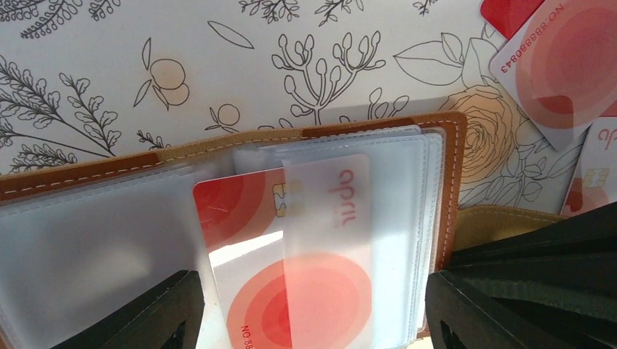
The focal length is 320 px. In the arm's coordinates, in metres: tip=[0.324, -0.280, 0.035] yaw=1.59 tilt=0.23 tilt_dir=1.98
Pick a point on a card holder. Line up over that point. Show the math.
Card holder: pixel (110, 203)
Going straight down, the gripper lands at: (309, 268)
Gap right in the image ≈ -0.054 m
Gap up in the image ≈ 0.030 m
Image right, in the arm's axes = (cos(yaw), sin(yaw)) = (cos(1.59), sin(1.59)) = (-0.019, 1.000)
Image up, in the arm's axes = (-sin(yaw), cos(yaw)) = (-1.000, -0.019)
Move = gap right · image right + gap up · image up = -0.054 · (-0.019, 1.000) + 0.030 · (-1.000, -0.019) = (-0.029, -0.055) m
Goal = tip + move = (0.324, -0.280) + (-0.029, -0.055) = (0.295, -0.335) m
Distance to move = √((-0.029)² + (-0.055)²) = 0.062 m
Lined up before the move (within 0.02 m)? 0.062 ≥ 0.02, so no
